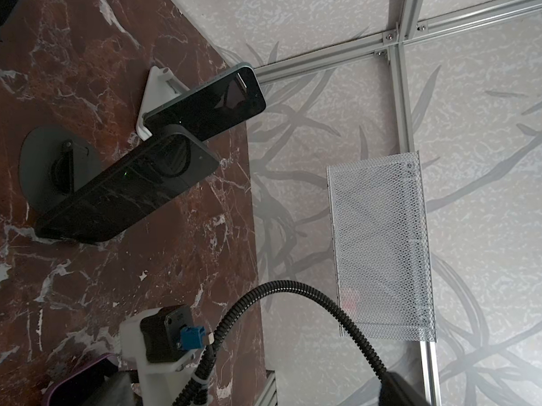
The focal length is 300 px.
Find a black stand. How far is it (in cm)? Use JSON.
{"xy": [60, 161], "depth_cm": 27.4}
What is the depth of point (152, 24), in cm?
42.7
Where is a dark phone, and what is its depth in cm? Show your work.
Location: (226, 100)
Edge pixels: (194, 89), (218, 133)
Apparent span = sqrt((218 - 194)^2 + (133 - 89)^2) = 50 px
Actual span ≈ 6.5 cm
Distance from the camera = focal length * actual span / apparent span = 300 * 6.5 / 50 = 39.0 cm
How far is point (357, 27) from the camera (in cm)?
65.9
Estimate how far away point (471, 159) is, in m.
0.644
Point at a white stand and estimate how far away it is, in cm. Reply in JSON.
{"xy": [164, 89], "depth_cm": 42.3}
